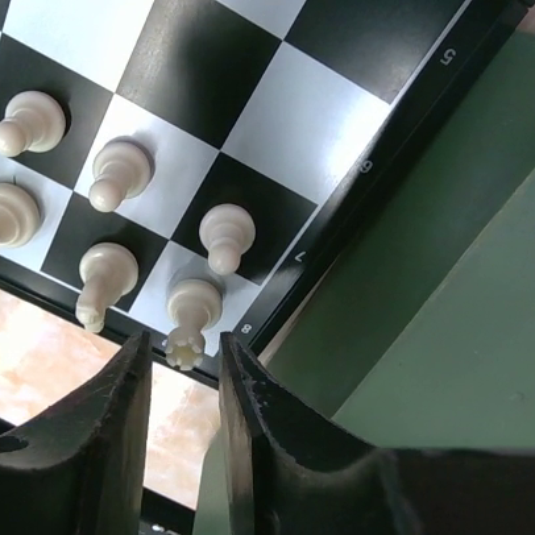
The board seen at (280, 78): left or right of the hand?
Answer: right
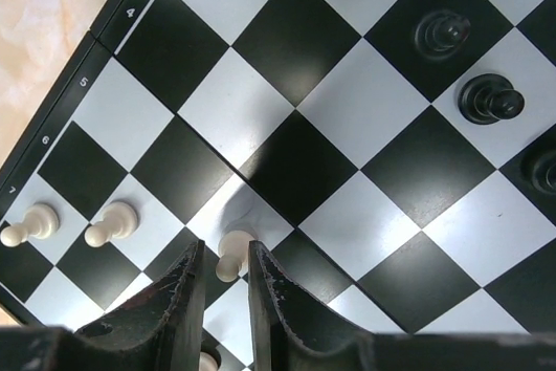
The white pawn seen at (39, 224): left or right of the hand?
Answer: left
